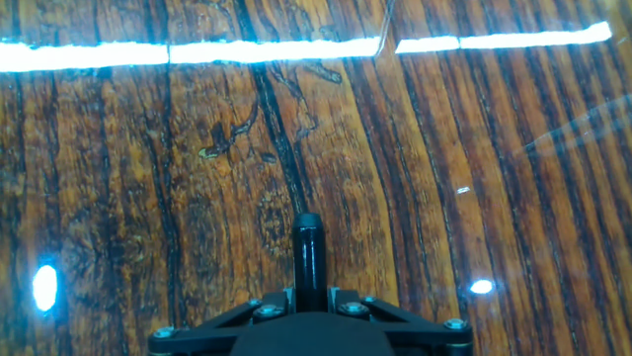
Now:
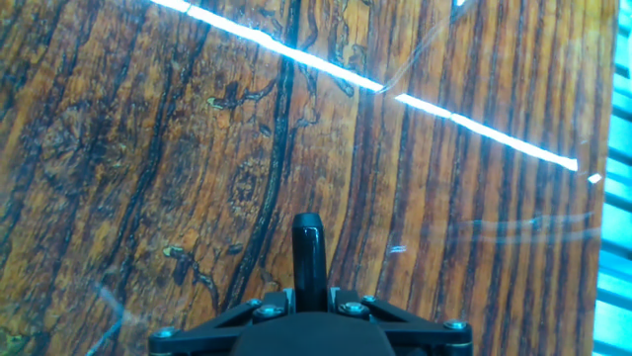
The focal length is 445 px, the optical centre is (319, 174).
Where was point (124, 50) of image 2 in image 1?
[98, 142]
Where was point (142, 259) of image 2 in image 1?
hidden
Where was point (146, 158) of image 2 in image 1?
[165, 239]
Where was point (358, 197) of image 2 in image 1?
[393, 183]
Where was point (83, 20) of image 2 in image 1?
[46, 130]
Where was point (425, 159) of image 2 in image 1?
[446, 112]
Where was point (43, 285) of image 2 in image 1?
out of view
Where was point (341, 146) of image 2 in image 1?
[352, 139]
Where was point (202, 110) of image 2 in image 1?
[198, 166]
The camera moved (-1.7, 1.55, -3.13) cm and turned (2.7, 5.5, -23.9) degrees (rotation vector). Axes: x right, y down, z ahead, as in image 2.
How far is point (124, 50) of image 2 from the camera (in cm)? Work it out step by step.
Match in image 1: (98, 142)
Lens distortion: small
Without the rotation = (98, 142) rotated by (-2.7, -5.5, 23.9) degrees = (75, 62)
Parallax in x = 75 − 124 = -49 px
Pixels from centre = 75 − 319 = -244 px
Depth = (focal length × move right − pixels from centre × move ahead) / parallax = (445 × (-1.7) − (-244) × (-3.13)) / (-49) = (-756.5 − 763.72) / (-49) = -1520.22 / (-49) = 31.0 cm
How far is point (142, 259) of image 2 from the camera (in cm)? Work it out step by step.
Match in image 1: hidden, so can't triangulate
Depth by eye ≈ 28.4 cm
